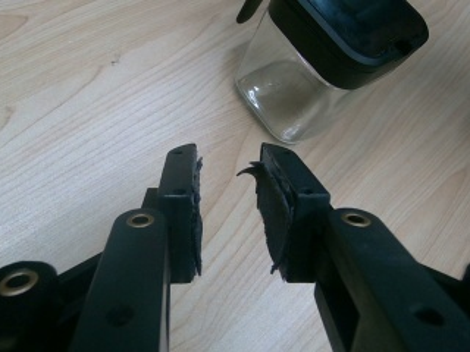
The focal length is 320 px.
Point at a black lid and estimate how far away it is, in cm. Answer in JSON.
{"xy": [353, 37], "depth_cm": 15.7}
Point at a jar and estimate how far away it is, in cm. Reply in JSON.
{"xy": [328, 44], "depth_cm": 15.7}
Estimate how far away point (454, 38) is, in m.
0.346
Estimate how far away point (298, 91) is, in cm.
19.3
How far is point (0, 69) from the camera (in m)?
0.203
